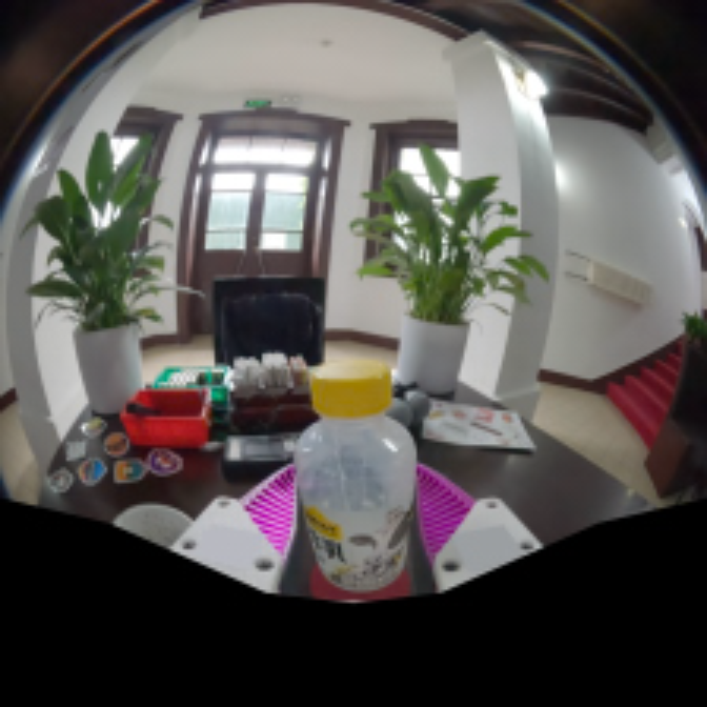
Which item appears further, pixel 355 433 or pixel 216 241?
pixel 216 241

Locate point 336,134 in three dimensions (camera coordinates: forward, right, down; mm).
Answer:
(2668, -232, -2770)

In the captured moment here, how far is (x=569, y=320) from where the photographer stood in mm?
2371

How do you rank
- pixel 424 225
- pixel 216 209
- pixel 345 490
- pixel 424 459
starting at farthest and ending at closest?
1. pixel 216 209
2. pixel 424 225
3. pixel 424 459
4. pixel 345 490

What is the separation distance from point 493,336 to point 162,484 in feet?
4.32

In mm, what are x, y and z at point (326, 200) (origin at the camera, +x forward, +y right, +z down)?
(2955, -333, -1830)

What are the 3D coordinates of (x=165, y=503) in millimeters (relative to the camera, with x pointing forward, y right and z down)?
(226, -221, 176)

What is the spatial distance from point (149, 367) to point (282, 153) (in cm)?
302.0

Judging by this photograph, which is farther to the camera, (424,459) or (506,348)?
(506,348)

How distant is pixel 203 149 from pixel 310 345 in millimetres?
3299

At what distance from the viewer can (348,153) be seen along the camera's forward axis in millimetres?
2827

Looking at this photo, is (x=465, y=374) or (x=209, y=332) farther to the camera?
(x=209, y=332)

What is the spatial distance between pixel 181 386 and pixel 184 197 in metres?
3.25

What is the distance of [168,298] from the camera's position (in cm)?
270.7

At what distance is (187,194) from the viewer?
7.879 feet

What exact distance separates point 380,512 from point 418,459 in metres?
0.30

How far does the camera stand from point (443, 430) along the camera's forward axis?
0.45 m

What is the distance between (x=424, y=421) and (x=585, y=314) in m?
3.10

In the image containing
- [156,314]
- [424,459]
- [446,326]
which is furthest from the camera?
[446,326]

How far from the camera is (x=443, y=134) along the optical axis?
248.2 centimetres

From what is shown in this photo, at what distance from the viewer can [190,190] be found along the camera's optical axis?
2.40 m

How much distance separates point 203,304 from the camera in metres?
3.13

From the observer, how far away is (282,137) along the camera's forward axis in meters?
2.72
